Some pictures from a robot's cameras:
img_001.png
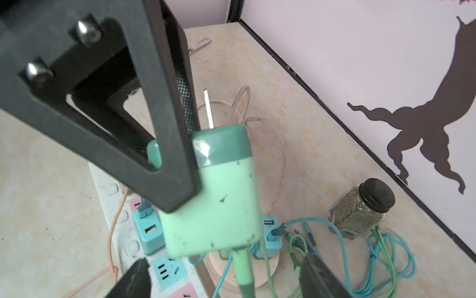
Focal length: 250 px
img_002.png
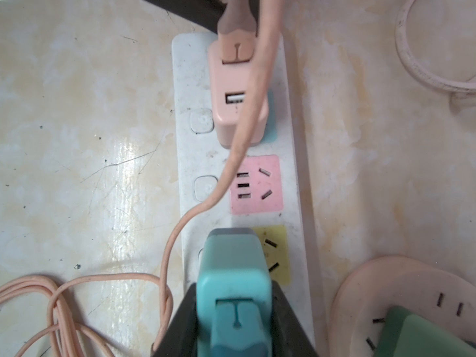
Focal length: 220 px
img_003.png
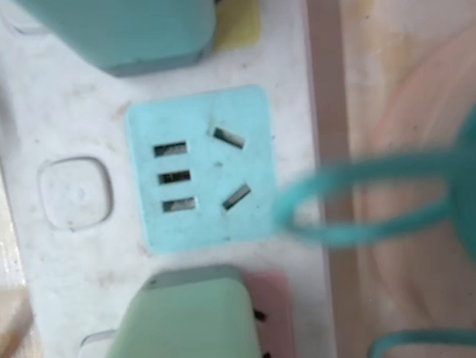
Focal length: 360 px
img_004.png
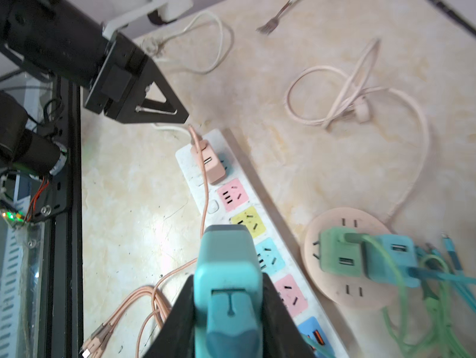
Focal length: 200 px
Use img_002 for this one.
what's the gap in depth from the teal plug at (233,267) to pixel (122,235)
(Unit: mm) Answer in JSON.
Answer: {"value_mm": 91}
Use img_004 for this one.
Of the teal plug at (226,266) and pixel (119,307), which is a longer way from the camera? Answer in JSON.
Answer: {"value": "pixel (119,307)"}
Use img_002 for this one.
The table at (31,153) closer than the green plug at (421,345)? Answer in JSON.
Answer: {"value": false}
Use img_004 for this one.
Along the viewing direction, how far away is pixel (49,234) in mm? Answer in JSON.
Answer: {"value_mm": 314}
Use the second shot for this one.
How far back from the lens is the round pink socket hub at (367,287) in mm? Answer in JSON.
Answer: {"value_mm": 146}
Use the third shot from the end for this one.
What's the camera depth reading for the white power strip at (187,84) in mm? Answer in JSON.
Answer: {"value_mm": 143}
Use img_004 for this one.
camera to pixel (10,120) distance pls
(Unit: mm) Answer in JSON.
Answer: {"value_mm": 253}
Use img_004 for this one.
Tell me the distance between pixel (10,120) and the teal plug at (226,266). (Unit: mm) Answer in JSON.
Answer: {"value_mm": 371}
